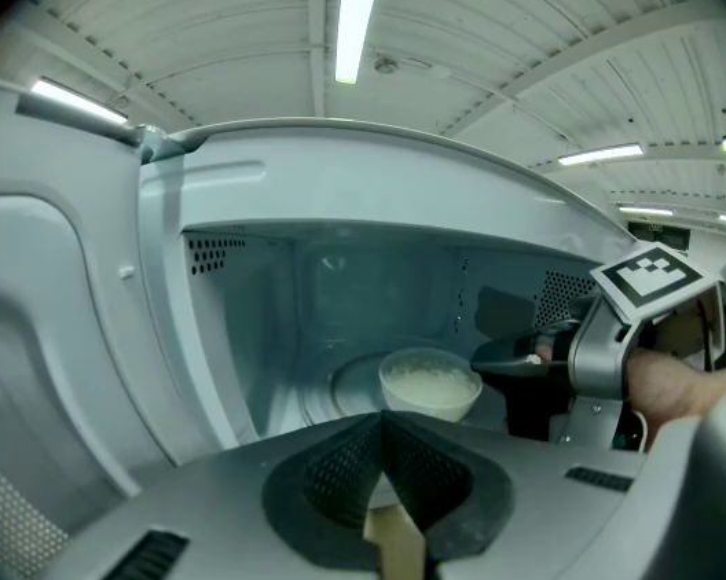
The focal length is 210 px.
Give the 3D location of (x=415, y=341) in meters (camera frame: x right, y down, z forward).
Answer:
(0.096, 0.093, 0.360)

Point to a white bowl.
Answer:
(428, 382)

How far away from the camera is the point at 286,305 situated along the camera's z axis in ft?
0.99

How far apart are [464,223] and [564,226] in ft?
0.23

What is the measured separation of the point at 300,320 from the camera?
34.2cm

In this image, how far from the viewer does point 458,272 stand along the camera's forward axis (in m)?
0.36

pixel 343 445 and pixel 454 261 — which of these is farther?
pixel 454 261

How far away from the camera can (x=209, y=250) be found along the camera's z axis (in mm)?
84

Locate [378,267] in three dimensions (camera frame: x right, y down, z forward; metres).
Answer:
(0.027, -0.039, 0.354)

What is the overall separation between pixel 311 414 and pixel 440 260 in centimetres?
31.8

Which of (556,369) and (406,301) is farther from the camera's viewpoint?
(406,301)

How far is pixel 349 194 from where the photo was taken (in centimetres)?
6.9

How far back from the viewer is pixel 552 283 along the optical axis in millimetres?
178

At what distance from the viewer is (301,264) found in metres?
0.33

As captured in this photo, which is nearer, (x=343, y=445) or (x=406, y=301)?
(x=343, y=445)

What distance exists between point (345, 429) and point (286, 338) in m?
0.24

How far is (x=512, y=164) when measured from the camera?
0.233 ft

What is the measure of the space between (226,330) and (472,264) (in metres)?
0.35
